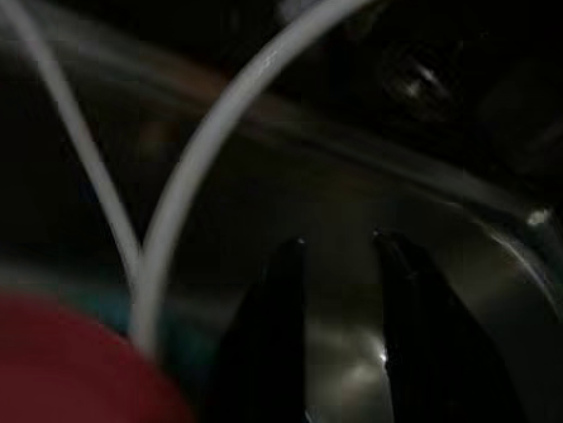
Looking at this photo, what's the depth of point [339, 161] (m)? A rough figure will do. About 0.34 metres from the camera.
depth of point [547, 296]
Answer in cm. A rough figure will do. Estimated at 40 centimetres.
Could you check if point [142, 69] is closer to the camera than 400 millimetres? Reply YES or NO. YES
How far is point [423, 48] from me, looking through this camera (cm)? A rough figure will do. I'd say 42 centimetres.
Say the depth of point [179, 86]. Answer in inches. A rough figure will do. It's 11 inches away.
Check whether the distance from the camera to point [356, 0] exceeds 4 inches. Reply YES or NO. YES
